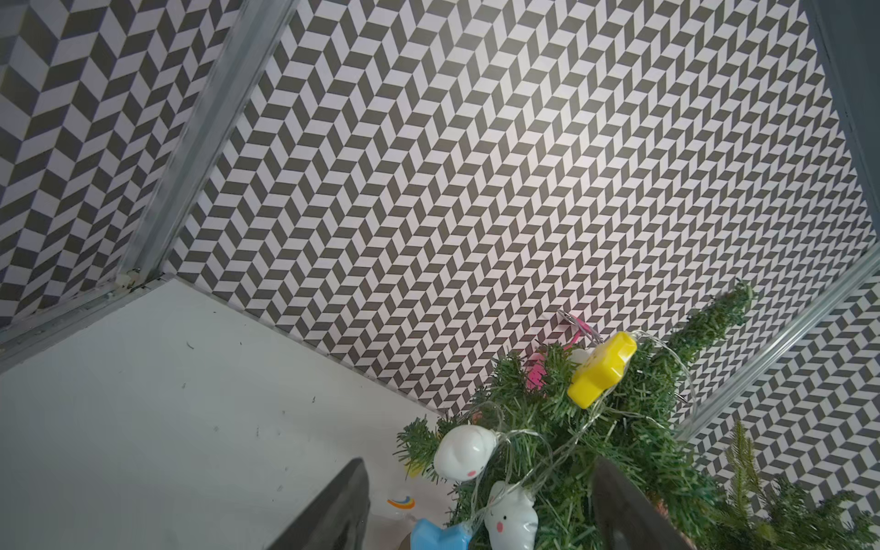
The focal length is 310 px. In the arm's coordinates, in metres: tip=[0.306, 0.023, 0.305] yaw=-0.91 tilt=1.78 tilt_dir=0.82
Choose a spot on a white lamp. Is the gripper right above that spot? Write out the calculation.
White lamp: at (465, 453)
Where the gripper would land: below the picture
Offset right in the picture ≈ 0.048 m
Offset up in the picture ≈ 0.082 m
Picture right, in the arm's axes = (cos(yaw), sin(yaw)) = (cos(-0.91), sin(-0.91)) = (0.614, -0.790)
Picture up, in the arm's axes = (-sin(yaw), cos(yaw)) = (0.790, 0.614)
Move = offset right · picture right + offset up · picture up = 0.048 · (0.614, -0.790) + 0.082 · (0.790, 0.614) = (0.094, 0.012) m
New position = tip + move = (0.306, 0.023) + (0.094, 0.012) = (0.400, 0.035) m
Distance to move = √(0.094² + 0.012²) = 0.095 m
Lined up (within 0.02 m)? 0.095 ≥ 0.02, so no
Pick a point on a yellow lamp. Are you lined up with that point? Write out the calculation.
Yellow lamp: at (602, 369)
Where the gripper would land: below the picture
Offset right in the picture ≈ 0.093 m
Offset up in the picture ≈ 0.103 m
Picture right, in the arm's axes = (cos(yaw), sin(yaw)) = (cos(-0.91), sin(-0.91)) = (0.614, -0.790)
Picture up, in the arm's axes = (-sin(yaw), cos(yaw)) = (0.790, 0.614)
Move = offset right · picture right + offset up · picture up = 0.093 · (0.614, -0.790) + 0.103 · (0.790, 0.614) = (0.138, -0.010) m
New position = tip + move = (0.306, 0.023) + (0.138, -0.010) = (0.444, 0.013) m
Distance to move = √(0.138² + (-0.010)²) = 0.138 m
Lined up (within 0.02 m)? 0.138 ≥ 0.02, so no
